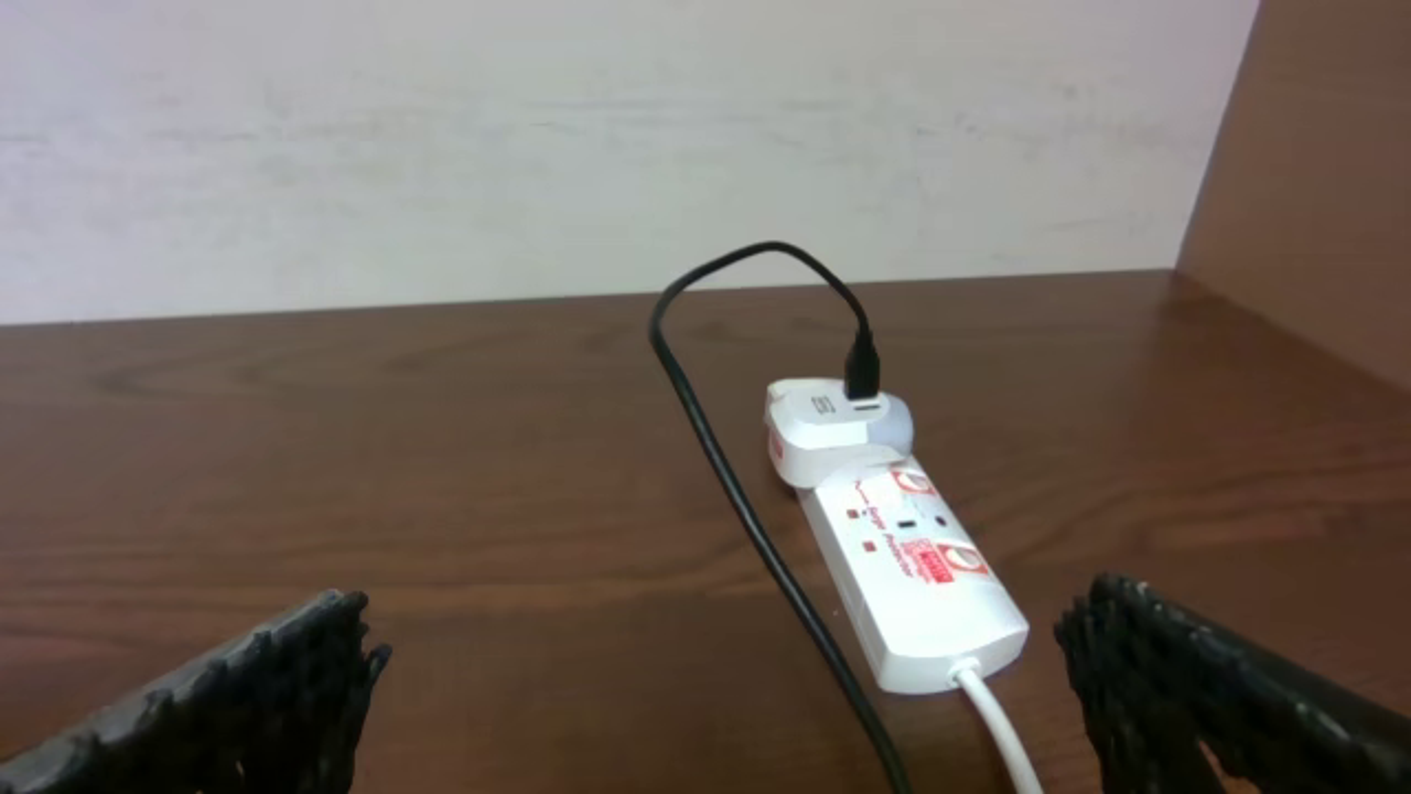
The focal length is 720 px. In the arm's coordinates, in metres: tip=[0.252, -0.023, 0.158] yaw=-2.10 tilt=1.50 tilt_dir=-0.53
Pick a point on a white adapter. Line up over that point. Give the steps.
White adapter: at (834, 424)
Going straight down, the gripper lands: below the picture
Gap right in the picture ≈ 0.066 m
Gap up in the picture ≈ 0.247 m
Picture right, in the arm's axes = (cos(yaw), sin(yaw)) = (cos(-2.10), sin(-2.10)) = (-0.505, -0.863)
Picture up, in the arm's axes = (-sin(yaw), cos(yaw)) = (0.863, -0.505)
Move = gap right * picture right + gap up * picture up = 0.066 * (-0.505, -0.863) + 0.247 * (0.863, -0.505) = (0.180, -0.182) m
Target = tip + move = (0.252, -0.023) + (0.180, -0.182) = (0.432, -0.205) m
Distance to move = sqrt(0.180^2 + (-0.182)^2) = 0.256 m
Lined up to begin with (within 0.02 m)? 0.256 >= 0.02, so no
